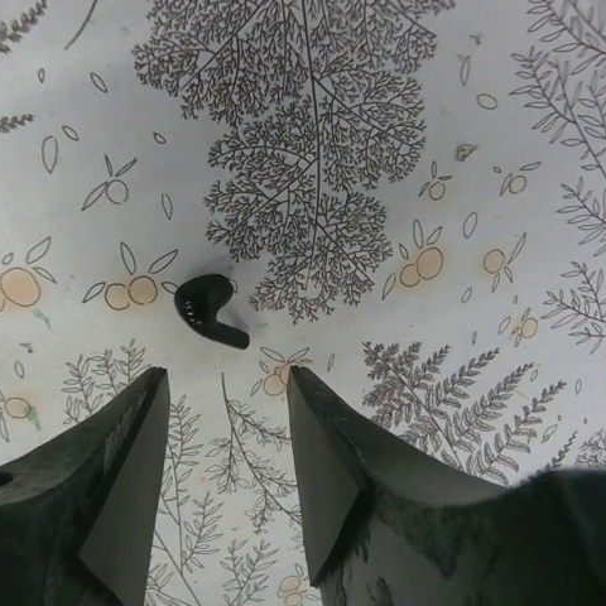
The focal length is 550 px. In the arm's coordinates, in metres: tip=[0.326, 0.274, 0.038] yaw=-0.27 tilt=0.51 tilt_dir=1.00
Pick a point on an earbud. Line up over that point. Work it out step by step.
Earbud: at (203, 293)
Going straight down, the gripper lands at: (213, 333)
Gap right in the picture ≈ -0.003 m
Gap up in the picture ≈ 0.015 m
Picture right, in the arm's axes = (cos(yaw), sin(yaw)) = (cos(-0.27), sin(-0.27)) = (0.964, -0.267)
Picture up, in the arm's axes = (-sin(yaw), cos(yaw)) = (0.267, 0.964)
Move = gap right · picture right + gap up · picture up = -0.003 · (0.964, -0.267) + 0.015 · (0.267, 0.964) = (0.001, 0.015) m
New position = tip + move = (0.326, 0.274) + (0.001, 0.015) = (0.327, 0.289) m
Length of the move = √(0.001² + 0.015²) = 0.015 m
Lined up already (within 0.02 m)? 0.015 < 0.02, so yes
